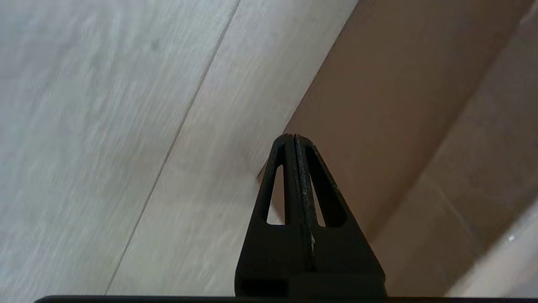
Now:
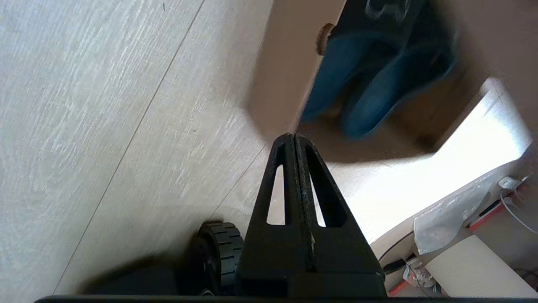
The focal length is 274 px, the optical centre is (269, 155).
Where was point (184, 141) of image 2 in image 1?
[205, 231]
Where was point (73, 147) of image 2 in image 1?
[34, 279]
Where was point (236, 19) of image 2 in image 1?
[280, 49]
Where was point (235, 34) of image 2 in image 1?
[278, 74]
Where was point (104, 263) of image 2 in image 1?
out of view
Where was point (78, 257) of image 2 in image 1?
out of view
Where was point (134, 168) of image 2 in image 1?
[136, 277]
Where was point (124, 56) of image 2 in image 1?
[94, 139]
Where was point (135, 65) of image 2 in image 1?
[115, 149]
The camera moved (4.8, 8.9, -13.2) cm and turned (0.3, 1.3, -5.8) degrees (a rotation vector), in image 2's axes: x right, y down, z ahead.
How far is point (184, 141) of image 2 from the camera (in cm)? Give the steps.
Same point in image 1: (205, 231)
Lens distortion: small
Without the rotation = (205, 231) rotated by (-0.3, -1.3, 5.8) degrees = (191, 226)
Parallax in y = 226 - 141 = 85 px
Pixels from centre = 226 - 155 = 71 px
Depth = (focal length * move down - pixels from centre * move ahead) / parallax = (274 * 8.9 - 71 * (-13.2)) / 85 = (2438.6 - (-937.2)) / 85 = 3375.8 / 85 = 39.7 cm
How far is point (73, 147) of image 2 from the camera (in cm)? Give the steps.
Same point in image 1: (34, 279)
Lens distortion: small
Without the rotation = (34, 279) rotated by (-0.3, -1.3, 5.8) degrees = (11, 258)
Parallax in y = 258 - 147 = 111 px
Pixels from centre = 258 - 155 = 103 px
Depth = (focal length * move down - pixels from centre * move ahead) / parallax = (274 * 8.9 - 103 * (-13.2)) / 111 = (2438.6 - (-1359.6)) / 111 = 3798.2 / 111 = 34.2 cm
